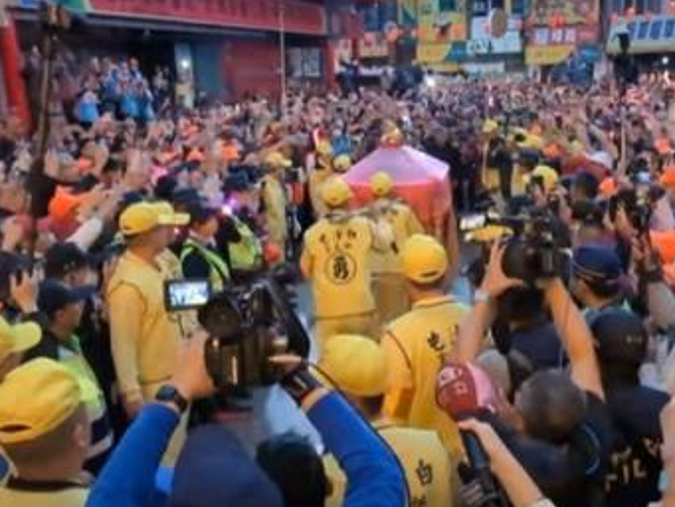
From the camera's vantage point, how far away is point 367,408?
9.46 ft

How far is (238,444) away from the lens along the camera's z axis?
1.99 meters

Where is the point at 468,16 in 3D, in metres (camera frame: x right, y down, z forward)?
(6.24, -11.09, 42.18)

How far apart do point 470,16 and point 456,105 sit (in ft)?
75.6

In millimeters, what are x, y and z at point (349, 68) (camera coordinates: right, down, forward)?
(551, -6853, 33763)

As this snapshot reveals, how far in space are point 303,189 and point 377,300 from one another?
4.14 m

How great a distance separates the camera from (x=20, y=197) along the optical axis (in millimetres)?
6644

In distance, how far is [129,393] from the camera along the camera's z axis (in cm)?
422

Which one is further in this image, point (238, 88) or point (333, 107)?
point (238, 88)

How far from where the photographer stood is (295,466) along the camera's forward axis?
6.90ft

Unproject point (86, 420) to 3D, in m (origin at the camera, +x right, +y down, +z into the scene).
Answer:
(-0.71, 0.48, 2.68)

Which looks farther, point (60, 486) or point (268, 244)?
point (268, 244)

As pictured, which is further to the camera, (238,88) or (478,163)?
(238,88)

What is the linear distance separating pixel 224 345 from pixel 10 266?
2770 millimetres

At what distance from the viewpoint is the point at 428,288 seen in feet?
12.5

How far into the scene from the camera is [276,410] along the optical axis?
3.53 m

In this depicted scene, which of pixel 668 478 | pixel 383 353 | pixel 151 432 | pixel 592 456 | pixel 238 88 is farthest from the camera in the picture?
pixel 238 88

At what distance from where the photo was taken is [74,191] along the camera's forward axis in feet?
26.7

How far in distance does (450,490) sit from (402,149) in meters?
6.26

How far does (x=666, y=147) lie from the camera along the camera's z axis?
9.42 metres

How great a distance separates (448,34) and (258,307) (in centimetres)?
4137

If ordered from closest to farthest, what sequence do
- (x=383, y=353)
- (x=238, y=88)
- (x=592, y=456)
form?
(x=592, y=456) < (x=383, y=353) < (x=238, y=88)

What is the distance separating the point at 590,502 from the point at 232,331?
1.07 meters
